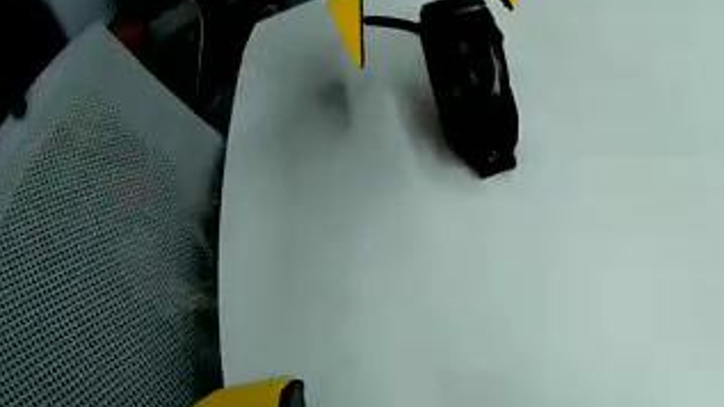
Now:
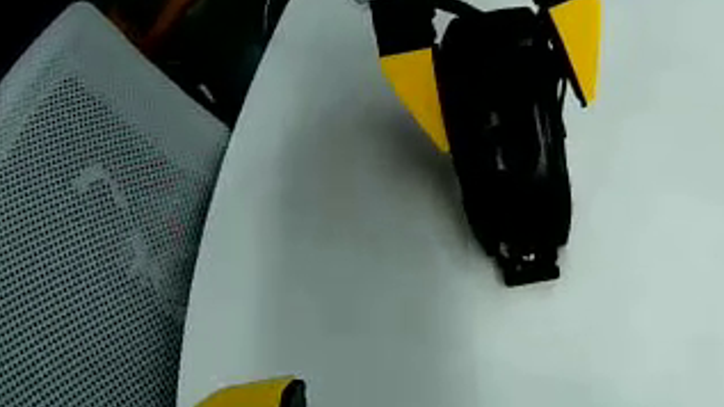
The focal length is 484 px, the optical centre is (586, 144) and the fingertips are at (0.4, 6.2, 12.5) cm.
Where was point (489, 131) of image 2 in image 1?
[461, 56]
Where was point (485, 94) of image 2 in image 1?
[452, 28]
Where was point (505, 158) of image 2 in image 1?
[476, 75]
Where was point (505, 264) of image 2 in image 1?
[477, 164]
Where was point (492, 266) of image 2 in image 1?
[466, 167]
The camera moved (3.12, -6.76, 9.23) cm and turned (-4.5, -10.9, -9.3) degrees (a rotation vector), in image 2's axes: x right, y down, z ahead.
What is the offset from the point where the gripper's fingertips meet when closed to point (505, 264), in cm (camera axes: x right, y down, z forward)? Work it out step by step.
Match in image 1: (477, 164)
Lens distortion: small
With the camera's turn undone = (477, 164) rotated by (4.5, 10.9, 9.3) degrees = (572, 116)
Disparity in y = 116 - 264 = -148 px
Pixels from centre = 116 - 144 = -28 px
Depth = (focal length * move down - pixels from centre * move ahead) / disparity = (484 * (-6.76) - (-28) * 9.23) / (-148) = (-3271.84 - (-258.44)) / (-148) = -3013.4 / (-148) = 20.4 cm
Right of the camera ≈ -3.5 cm
Down from the camera ≈ 5.2 cm
Offset = (right, down, depth) - fingertips = (-3.5, 5.2, 20.4) - (0.4, 6.2, 12.5) = (-3.9, -1.0, 7.9) cm
Between the fingers? no
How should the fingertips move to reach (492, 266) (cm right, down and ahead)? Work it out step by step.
Match in image 1: (466, 167)
Lens distortion: small
With the camera's turn undone = (466, 167) rotated by (4.5, 10.9, 9.3) degrees = (561, 117)
Disparity in y = 117 - 266 = -149 px
Pixels from centre = 117 - 144 = -27 px
Depth = (focal length * move down - pixels from centre * move ahead) / disparity = (484 * (-6.76) - (-27) * 9.23) / (-149) = (-3271.84 - (-249.21)) / (-149) = -3022.63 / (-149) = 20.3 cm
Right of the camera ≈ -4.1 cm
Down from the camera ≈ 5.3 cm
Offset = (right, down, depth) - fingertips = (-4.1, 5.3, 20.3) - (0.4, 6.2, 12.5) = (-4.5, -0.9, 7.8) cm
Between the fingers? no
